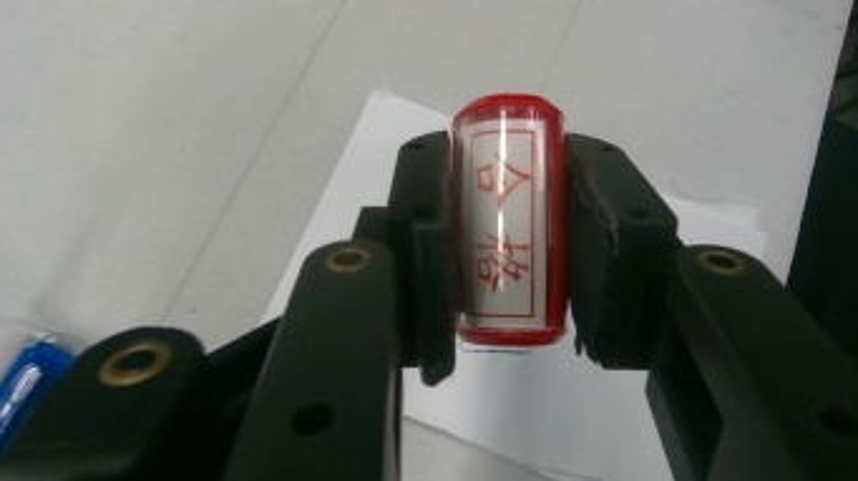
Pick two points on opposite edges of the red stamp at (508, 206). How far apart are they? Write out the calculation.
True size ≈ 4.6 cm
Opposite edges: (508, 94), (508, 343)
Size in pixels = 343 - 94 = 249 px
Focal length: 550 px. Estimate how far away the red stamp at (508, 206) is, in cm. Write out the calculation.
Distance from the camera = focal length × true size / size in pixels = 550 × 4.6 / 249 = 10.2 cm
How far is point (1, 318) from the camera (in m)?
0.190
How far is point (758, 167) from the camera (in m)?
0.209
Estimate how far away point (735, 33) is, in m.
0.228
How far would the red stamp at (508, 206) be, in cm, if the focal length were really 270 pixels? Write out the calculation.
Distance from the camera = focal length × true size / size in pixels = 270 × 4.6 / 249 = 5.0 cm
